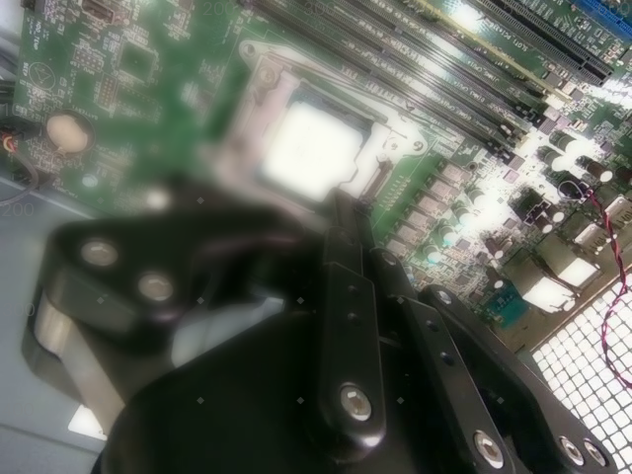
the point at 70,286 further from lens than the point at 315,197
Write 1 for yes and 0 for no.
0
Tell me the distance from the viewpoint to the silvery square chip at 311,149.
Approximately 7.6in
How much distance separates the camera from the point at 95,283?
Approximately 2.6in
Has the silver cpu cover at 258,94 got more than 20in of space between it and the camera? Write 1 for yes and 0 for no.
0
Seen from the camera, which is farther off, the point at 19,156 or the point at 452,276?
The point at 452,276
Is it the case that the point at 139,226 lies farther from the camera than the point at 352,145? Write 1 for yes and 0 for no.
0
